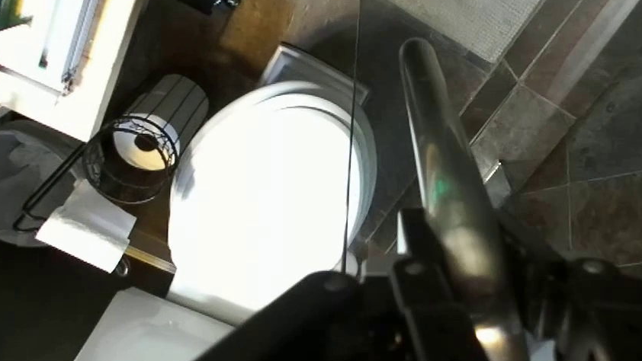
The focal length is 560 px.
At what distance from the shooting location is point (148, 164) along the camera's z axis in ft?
3.78

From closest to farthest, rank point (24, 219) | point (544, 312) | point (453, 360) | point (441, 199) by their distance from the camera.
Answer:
1. point (453, 360)
2. point (544, 312)
3. point (441, 199)
4. point (24, 219)

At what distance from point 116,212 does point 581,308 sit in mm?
934

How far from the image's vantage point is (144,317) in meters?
1.16

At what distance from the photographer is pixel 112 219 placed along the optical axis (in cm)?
92.0

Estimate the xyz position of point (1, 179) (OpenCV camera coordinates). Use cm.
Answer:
(-70.2, -0.3, 129.0)

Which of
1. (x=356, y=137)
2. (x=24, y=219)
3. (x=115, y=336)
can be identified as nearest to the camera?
(x=24, y=219)

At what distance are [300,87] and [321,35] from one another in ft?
1.11

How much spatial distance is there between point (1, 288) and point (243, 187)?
58.3cm

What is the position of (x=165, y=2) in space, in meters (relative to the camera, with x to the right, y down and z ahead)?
(-0.337, -0.390, 1.247)

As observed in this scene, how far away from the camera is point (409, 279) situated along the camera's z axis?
0.401 feet

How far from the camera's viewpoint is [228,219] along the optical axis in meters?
1.08

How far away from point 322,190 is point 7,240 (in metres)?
0.72

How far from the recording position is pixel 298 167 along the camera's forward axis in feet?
3.32

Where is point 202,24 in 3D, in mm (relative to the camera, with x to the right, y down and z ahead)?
(-263, -349, 1268)

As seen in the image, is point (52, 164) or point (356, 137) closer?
point (356, 137)

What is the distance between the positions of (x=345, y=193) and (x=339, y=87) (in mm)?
327

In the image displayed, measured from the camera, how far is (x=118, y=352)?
1.06 metres

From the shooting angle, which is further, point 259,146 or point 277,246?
point 277,246

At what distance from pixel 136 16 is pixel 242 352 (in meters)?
0.55

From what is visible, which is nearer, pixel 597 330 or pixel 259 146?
pixel 597 330

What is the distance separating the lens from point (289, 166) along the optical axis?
3.318 ft

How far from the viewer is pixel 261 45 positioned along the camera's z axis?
1.29m
